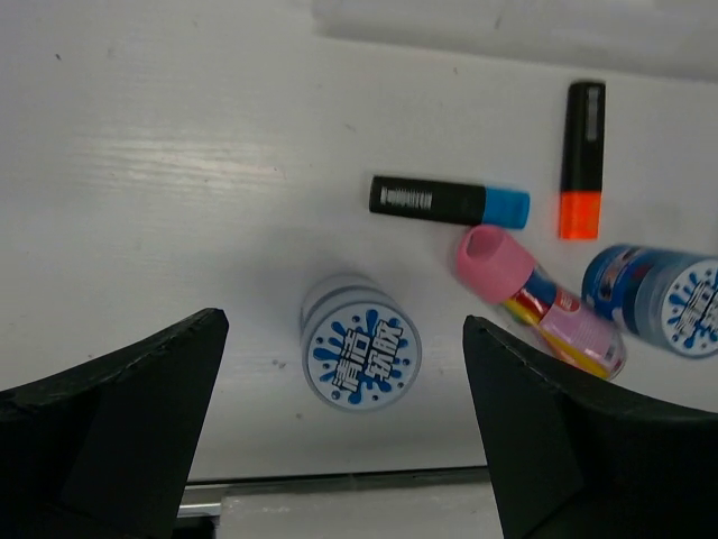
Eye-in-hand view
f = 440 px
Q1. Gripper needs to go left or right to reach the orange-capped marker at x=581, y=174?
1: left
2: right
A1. 2

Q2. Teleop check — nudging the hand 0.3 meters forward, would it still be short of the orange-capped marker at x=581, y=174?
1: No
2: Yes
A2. 1

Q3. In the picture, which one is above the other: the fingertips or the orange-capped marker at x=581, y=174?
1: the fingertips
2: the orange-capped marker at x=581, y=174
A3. 2

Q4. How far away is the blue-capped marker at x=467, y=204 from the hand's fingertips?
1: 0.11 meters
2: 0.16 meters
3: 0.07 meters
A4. 2

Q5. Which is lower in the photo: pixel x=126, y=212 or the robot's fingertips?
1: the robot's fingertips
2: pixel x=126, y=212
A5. 1

